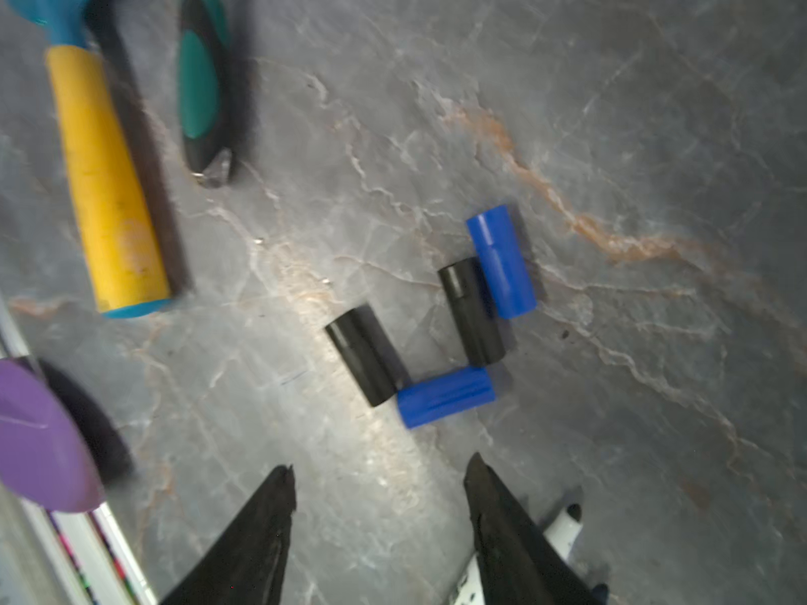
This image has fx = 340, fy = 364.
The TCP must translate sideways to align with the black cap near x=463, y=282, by 1 inch right.
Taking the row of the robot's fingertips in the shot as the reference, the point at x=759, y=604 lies below it.
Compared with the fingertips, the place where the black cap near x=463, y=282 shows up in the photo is higher.
